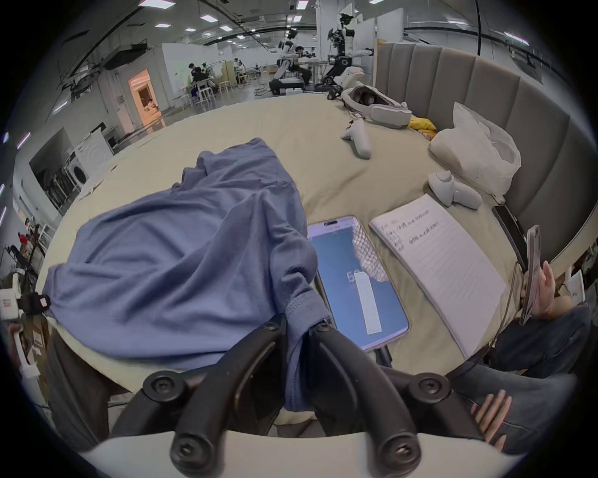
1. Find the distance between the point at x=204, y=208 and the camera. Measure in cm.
21.4 cm
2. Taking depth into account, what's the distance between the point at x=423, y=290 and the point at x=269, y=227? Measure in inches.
7.1 in
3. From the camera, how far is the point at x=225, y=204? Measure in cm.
21.3 cm
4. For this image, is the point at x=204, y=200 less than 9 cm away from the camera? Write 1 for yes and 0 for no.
0
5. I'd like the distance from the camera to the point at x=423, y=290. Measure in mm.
160 mm
